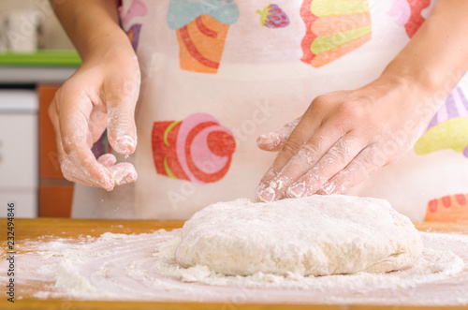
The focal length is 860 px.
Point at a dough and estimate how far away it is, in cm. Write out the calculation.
Location: (299, 236)
Opposite edges: (182, 238), (417, 236)
Apparent size = sqrt((417 - 182)**2 + (238 - 236)**2) = 235 px
Actual size ~ 23.0 cm
Distance from the camera = focal length * actual size / apparent size = 860 * 23.0 / 235 = 84.2 cm
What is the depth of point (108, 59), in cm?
109.5
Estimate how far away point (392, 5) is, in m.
1.140
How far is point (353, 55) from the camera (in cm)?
113.5
